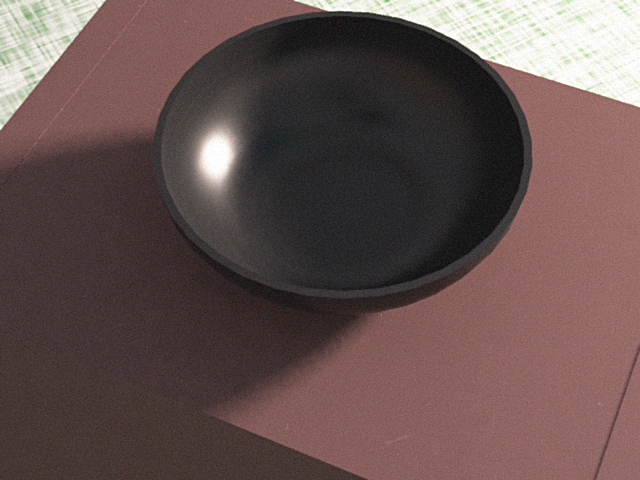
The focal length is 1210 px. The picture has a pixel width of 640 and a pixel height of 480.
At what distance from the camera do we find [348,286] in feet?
1.47

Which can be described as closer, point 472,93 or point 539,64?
point 472,93

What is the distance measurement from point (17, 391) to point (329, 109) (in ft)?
0.56

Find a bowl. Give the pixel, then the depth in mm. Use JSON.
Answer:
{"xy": [342, 161], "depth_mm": 486}

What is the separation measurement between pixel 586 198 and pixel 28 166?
224 mm

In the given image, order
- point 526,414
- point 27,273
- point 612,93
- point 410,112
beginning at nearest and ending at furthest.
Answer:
point 526,414, point 27,273, point 410,112, point 612,93

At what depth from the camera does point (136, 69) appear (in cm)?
52.3

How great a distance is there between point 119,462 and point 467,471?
0.16 m

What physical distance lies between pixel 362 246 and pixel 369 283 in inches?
0.70

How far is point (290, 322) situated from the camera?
44.5cm

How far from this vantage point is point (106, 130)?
1.646ft

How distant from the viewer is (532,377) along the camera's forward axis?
1.415 ft

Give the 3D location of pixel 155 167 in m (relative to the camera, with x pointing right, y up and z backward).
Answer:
(-0.059, 0.026, -0.434)

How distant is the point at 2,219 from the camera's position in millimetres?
474

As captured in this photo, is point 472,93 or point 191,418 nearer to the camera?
point 191,418

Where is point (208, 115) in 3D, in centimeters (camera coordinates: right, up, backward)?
(-4.4, 4.9, -47.4)

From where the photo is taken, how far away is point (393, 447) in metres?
0.41

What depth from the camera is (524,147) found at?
439 mm
